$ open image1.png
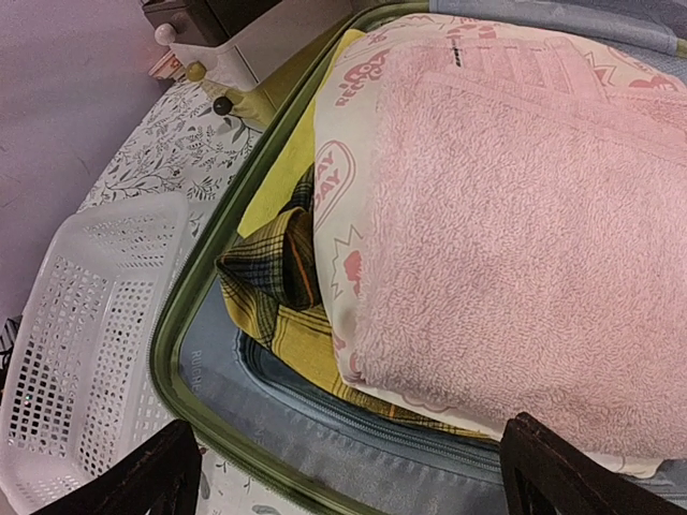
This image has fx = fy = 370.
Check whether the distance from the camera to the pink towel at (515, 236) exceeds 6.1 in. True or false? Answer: false
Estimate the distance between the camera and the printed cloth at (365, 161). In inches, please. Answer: Roughly 6.3 in from the viewpoint.
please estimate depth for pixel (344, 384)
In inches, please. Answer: It's about 7.0 in away.
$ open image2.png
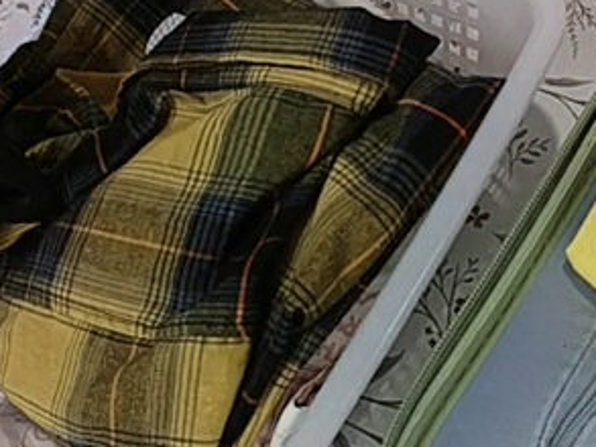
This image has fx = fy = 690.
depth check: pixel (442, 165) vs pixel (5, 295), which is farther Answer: Pixel (5, 295), by depth.
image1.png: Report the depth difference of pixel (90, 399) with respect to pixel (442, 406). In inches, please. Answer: Something like 8.8 in.
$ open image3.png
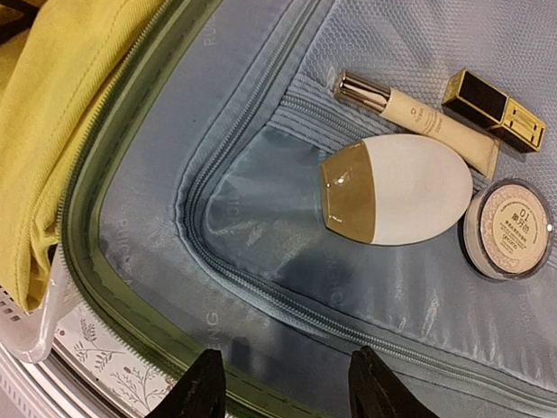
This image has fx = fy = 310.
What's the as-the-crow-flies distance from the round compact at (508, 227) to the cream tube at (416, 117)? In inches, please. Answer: approx 3.4 in
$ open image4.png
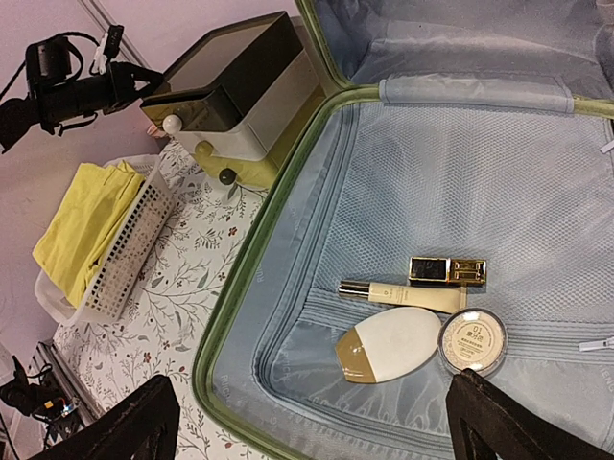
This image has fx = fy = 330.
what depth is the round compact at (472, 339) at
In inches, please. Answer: 9.4 in.
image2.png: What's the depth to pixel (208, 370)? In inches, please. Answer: About 9.8 in.
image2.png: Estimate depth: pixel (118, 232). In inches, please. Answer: It's 10.9 in away.
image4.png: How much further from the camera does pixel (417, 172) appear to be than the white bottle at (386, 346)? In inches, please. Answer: 3.1 in more distance.
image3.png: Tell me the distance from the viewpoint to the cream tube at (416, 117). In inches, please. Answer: It's roughly 6.2 in from the lens.
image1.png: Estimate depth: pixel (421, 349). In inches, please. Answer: Approximately 4.6 in.
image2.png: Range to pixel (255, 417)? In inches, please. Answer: Approximately 9.9 in.
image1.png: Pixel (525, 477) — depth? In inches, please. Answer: Maybe 3.1 in.
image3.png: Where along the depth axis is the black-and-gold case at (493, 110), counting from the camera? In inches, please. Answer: 6.0 in from the camera.
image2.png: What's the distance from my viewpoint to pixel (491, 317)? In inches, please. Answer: Looks like 8.6 in.
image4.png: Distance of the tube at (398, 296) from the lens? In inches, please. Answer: I'd say 11.5 in.
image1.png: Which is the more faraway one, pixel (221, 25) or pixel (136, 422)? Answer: Pixel (221, 25) is the more distant one.
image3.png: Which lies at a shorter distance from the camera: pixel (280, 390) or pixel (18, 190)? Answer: Pixel (280, 390).
